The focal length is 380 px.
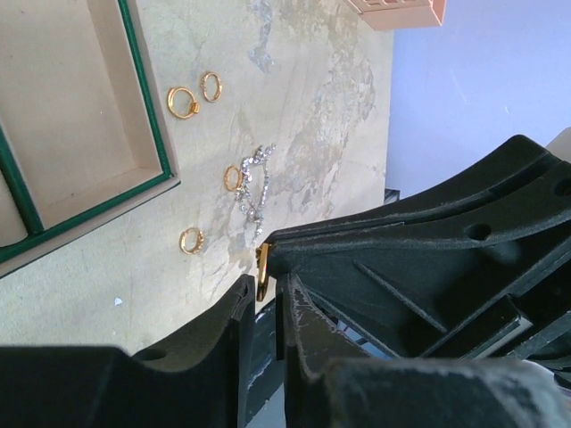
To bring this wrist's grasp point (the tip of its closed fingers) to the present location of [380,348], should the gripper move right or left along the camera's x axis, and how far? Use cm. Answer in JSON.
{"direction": "right", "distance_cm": 4.4}

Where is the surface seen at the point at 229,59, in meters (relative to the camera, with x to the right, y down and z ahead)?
(-0.044, -0.122, 0.303)

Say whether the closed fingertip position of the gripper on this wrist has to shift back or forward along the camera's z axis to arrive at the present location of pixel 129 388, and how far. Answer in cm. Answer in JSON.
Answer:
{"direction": "back", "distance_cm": 11.0}

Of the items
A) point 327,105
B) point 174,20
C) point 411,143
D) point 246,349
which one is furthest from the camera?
point 411,143

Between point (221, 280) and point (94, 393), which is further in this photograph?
point (221, 280)

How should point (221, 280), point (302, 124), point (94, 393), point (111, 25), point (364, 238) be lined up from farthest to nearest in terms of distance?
point (302, 124) → point (221, 280) → point (111, 25) → point (364, 238) → point (94, 393)

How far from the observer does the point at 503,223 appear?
137mm

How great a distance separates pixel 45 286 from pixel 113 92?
11.5 cm

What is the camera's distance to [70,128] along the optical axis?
0.557 feet

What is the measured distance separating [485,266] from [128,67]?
0.571 feet

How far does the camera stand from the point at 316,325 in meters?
0.093

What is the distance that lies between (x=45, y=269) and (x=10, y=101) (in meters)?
0.100

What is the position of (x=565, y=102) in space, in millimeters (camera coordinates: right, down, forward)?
(405, -162, 544)

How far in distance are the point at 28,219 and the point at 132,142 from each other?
0.209ft

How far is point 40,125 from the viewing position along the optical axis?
0.159 m

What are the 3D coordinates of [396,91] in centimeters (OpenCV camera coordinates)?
(19.5, -21.5, 67.0)

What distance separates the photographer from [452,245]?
139 mm

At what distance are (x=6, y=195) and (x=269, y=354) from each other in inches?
13.35

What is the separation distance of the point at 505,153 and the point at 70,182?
191 millimetres

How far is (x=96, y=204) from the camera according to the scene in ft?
0.553

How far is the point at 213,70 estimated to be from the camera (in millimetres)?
290

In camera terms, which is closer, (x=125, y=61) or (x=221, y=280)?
(x=125, y=61)

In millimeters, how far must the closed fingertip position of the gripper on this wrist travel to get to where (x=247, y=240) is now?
218

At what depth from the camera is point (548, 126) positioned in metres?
0.566

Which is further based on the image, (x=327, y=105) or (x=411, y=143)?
(x=411, y=143)

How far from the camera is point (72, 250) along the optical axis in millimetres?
221

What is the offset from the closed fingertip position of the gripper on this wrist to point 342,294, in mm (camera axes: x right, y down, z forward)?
(28, 6, 7)
